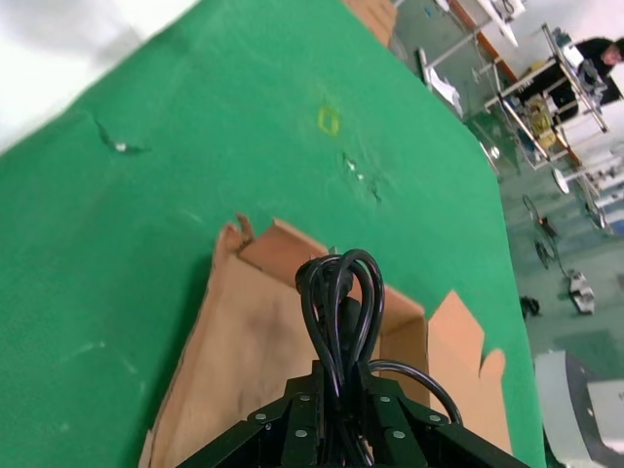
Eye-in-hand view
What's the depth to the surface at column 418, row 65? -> roughly 126.4 inches
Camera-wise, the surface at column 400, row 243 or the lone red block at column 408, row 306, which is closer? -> I can't find the lone red block in this picture.
